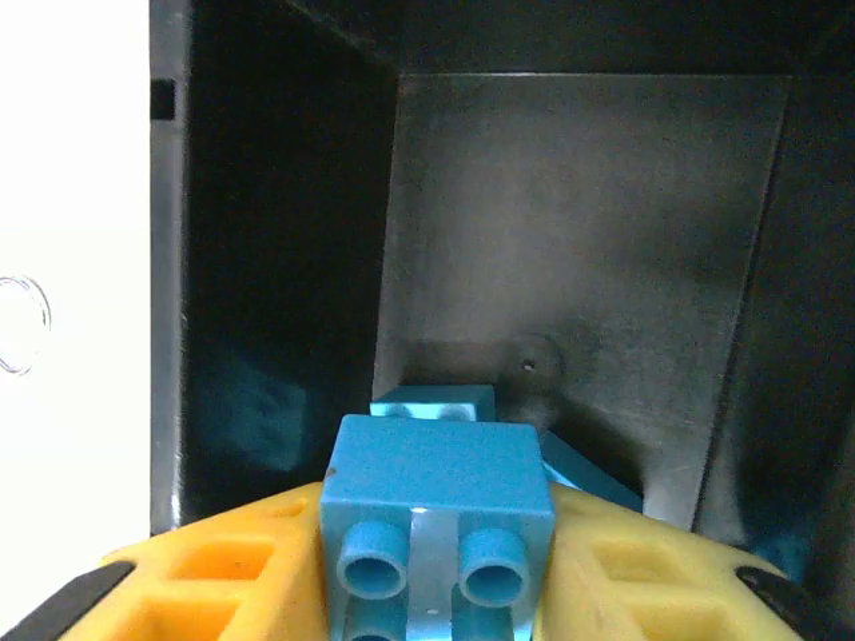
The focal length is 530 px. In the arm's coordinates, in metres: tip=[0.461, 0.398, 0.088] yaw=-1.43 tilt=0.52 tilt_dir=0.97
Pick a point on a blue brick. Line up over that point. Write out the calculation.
Blue brick: pixel (436, 488)
Going straight down, the gripper lands at: (432, 508)
Gap right in the picture ~ 0.008 m
Gap up in the picture ~ 0.013 m
Picture right, in the arm's axes = (cos(yaw), sin(yaw)) = (cos(-1.43), sin(-1.43)) = (0.140, -0.990)
Picture up, in the arm's axes = (-sin(yaw), cos(yaw)) = (0.990, 0.140)
Move = gap right * picture right + gap up * picture up = 0.008 * (0.140, -0.990) + 0.013 * (0.990, 0.140) = (0.014, -0.006) m
Goal = tip + move = (0.461, 0.398) + (0.014, -0.006) = (0.475, 0.392) m
Length of the move = sqrt(0.014**2 + (-0.006)**2) = 0.015 m
Lined up before moving (within 0.02 m)? 0.015 < 0.02, so yes
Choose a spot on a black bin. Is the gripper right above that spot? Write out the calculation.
Black bin: pixel (588, 227)
Going straight down, the gripper lands at: (432, 508)
Gap right in the picture ~ 0.018 m
Gap up in the picture ~ 0.053 m
Picture right, in the arm's axes = (cos(yaw), sin(yaw)) = (cos(-1.43), sin(-1.43)) = (0.140, -0.990)
Picture up, in the arm's axes = (-sin(yaw), cos(yaw)) = (0.990, 0.140)
Move = gap right * picture right + gap up * picture up = 0.018 * (0.140, -0.990) + 0.053 * (0.990, 0.140) = (0.055, -0.010) m
Goal = tip + move = (0.461, 0.398) + (0.055, -0.010) = (0.516, 0.388) m
Length of the move = sqrt(0.055**2 + (-0.010)**2) = 0.056 m
Lined up (within 0.02 m)? 0.056 >= 0.02, so no
